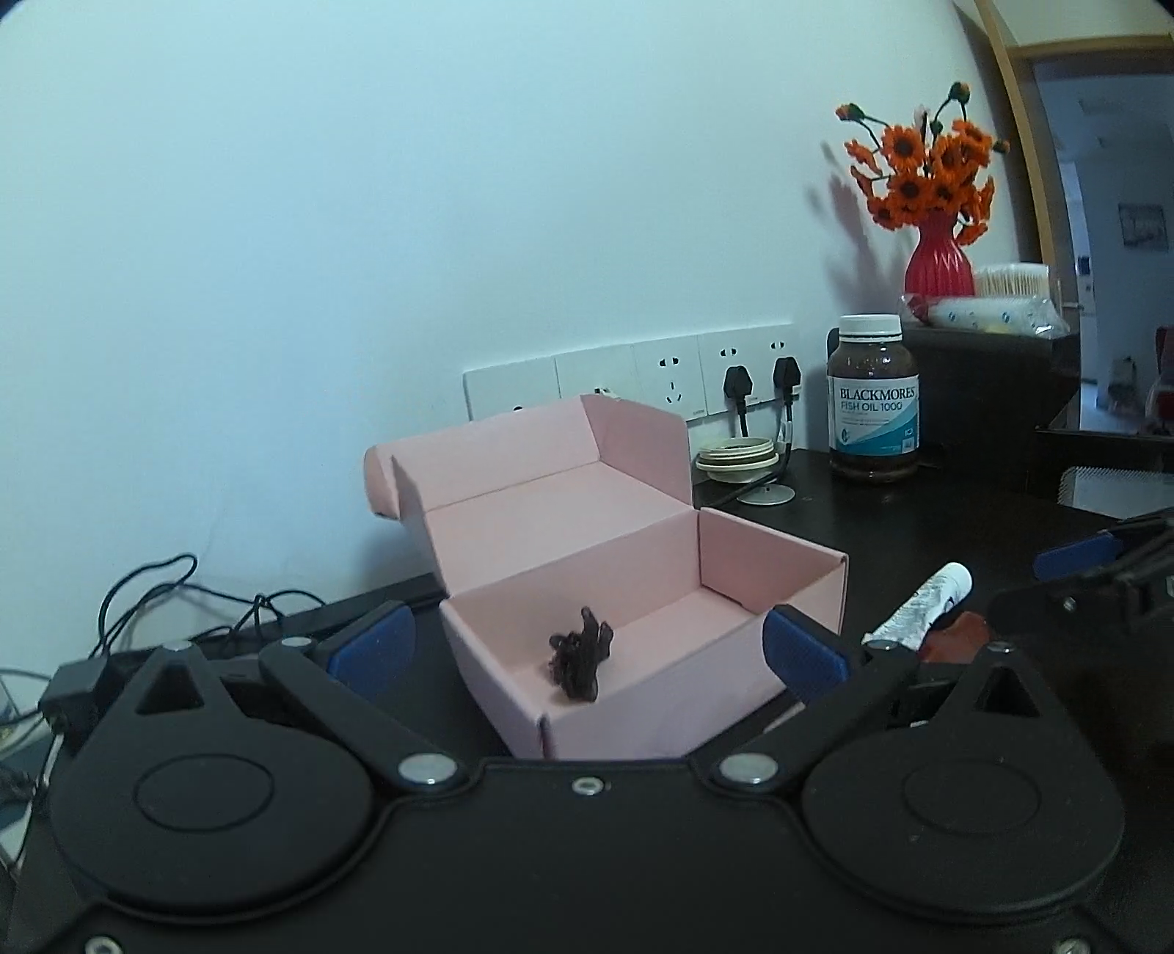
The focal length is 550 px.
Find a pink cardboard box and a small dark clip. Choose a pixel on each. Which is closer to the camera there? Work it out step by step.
Pink cardboard box: pixel (540, 514), depth ≈ 35.2 cm
Small dark clip: pixel (580, 654), depth ≈ 27.0 cm
Depths: 27.0 < 35.2
Closer to the camera: small dark clip
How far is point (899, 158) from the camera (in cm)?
50.8
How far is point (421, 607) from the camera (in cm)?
39.5
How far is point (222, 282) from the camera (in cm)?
35.1
